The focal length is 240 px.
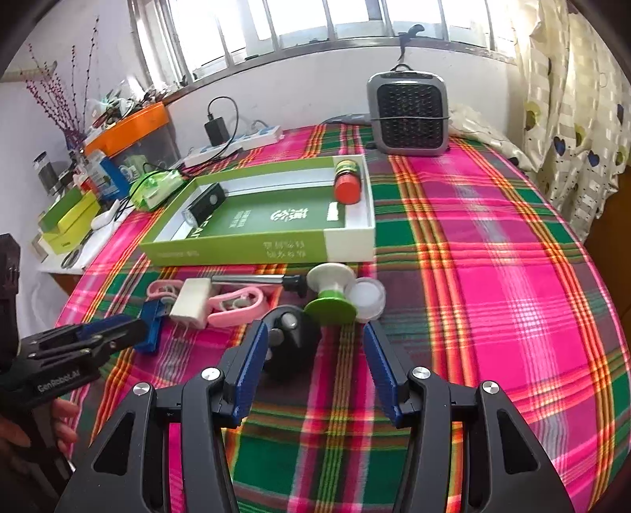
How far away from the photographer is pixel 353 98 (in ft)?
1.65

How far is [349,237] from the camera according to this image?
0.18 m

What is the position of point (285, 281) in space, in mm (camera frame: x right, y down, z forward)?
(-21, 18, 172)

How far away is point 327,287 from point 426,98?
29.5 cm

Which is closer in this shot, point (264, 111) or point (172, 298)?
point (172, 298)

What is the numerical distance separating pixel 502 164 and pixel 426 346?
0.35 meters

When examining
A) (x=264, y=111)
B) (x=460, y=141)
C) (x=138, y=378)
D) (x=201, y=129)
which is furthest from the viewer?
(x=201, y=129)

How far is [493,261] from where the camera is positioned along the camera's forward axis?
6.66 inches

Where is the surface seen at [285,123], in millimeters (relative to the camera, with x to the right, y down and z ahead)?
(-78, -353, 577)

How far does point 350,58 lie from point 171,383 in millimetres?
663

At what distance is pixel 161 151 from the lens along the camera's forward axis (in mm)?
581

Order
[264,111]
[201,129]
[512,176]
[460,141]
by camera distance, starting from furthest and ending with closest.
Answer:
[201,129] → [264,111] → [460,141] → [512,176]

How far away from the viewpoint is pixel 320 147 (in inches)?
16.62

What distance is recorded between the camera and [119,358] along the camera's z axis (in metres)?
0.17

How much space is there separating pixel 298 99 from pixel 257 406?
0.63 m

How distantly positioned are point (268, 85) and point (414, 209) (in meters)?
0.52

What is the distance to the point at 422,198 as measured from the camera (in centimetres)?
24.8

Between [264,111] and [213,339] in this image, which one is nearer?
[213,339]

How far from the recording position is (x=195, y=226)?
27.6 cm

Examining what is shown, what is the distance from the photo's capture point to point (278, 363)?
13.6 centimetres

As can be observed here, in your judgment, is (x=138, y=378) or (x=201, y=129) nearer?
(x=138, y=378)

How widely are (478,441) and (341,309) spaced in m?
0.11

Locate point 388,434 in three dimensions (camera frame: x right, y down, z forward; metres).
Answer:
(0.041, 0.097, 0.104)
